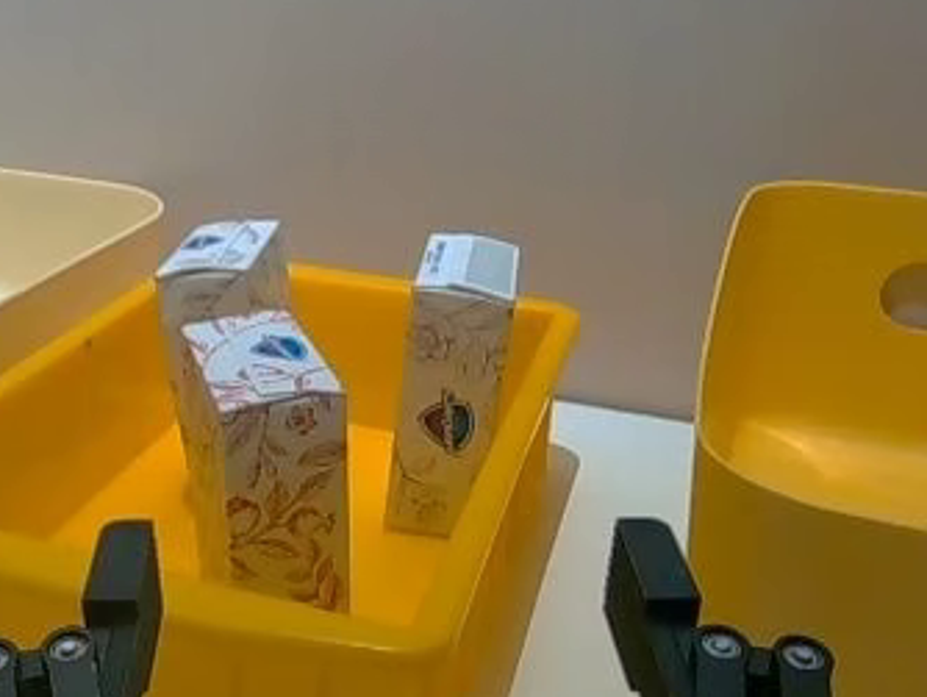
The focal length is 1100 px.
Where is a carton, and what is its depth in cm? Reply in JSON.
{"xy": [464, 292], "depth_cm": 37.1}
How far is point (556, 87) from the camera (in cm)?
48.6
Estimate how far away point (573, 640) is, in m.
0.368
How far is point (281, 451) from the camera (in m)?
0.295
